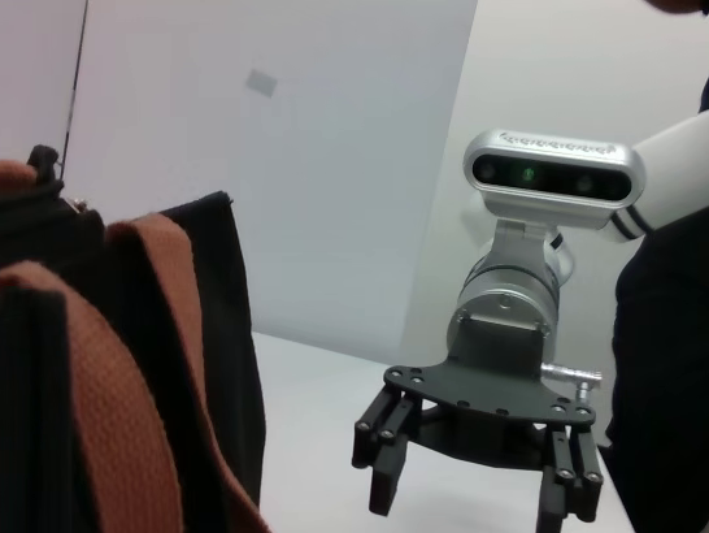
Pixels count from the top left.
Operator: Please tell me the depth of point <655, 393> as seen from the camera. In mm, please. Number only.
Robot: 994
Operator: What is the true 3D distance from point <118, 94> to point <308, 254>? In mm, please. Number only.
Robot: 262
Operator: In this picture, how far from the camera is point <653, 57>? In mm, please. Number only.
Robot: 1678
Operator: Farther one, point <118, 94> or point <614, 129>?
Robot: point <614, 129>
